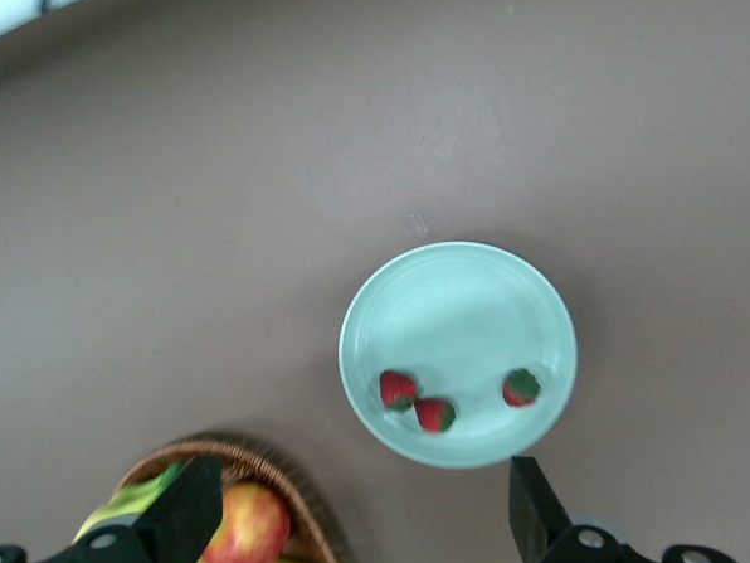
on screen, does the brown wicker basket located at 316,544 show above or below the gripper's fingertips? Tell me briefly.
In the frame, the brown wicker basket located at 316,544 is below the gripper's fingertips.
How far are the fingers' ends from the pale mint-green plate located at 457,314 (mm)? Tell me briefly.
Around 266 mm to the pale mint-green plate.
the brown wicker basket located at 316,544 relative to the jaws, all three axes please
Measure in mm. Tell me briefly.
It's 67 mm left, 209 mm down and 274 mm forward.
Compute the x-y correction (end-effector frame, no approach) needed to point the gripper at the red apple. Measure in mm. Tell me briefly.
Correction is 113 mm left and 173 mm down.
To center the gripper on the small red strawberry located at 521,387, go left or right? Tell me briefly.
Pretty sure it's right.
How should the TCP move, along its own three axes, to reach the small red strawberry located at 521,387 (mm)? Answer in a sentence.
Move the gripper 113 mm right, 46 mm down and 238 mm forward.
